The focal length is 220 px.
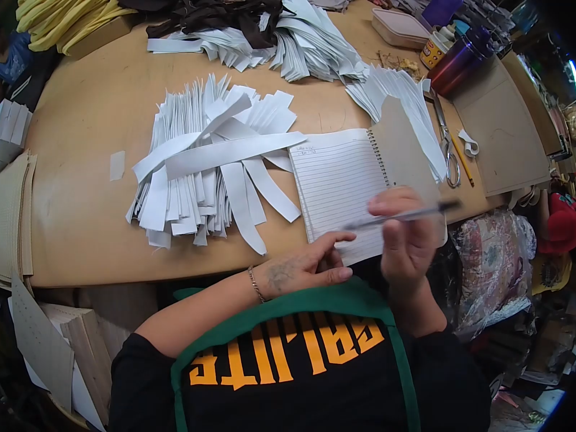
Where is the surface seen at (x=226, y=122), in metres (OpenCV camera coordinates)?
(-0.084, -0.133, 0.286)

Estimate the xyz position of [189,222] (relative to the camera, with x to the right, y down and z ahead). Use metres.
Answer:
(-0.117, 0.007, 0.248)

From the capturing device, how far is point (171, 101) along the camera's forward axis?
278mm

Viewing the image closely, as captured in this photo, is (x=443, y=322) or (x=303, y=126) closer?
(x=443, y=322)

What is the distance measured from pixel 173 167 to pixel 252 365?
0.753 feet

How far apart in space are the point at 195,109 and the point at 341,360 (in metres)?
0.361

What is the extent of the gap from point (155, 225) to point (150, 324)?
0.123m

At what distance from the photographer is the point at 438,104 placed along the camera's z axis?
0.381m

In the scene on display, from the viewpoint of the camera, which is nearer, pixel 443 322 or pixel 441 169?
pixel 443 322

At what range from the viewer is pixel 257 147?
0.975 feet

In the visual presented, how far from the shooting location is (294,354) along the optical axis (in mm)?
181

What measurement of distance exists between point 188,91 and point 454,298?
75.9 centimetres

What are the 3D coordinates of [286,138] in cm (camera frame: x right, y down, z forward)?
(-0.2, -11.7, 31.9)

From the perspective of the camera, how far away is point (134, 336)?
19.6 cm

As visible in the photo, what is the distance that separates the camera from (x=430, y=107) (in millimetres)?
386

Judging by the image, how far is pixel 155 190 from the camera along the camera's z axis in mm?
242

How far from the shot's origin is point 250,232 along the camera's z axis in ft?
0.963

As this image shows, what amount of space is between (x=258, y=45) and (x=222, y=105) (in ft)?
0.495

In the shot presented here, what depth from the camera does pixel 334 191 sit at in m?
0.317

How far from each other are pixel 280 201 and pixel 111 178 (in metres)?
0.301
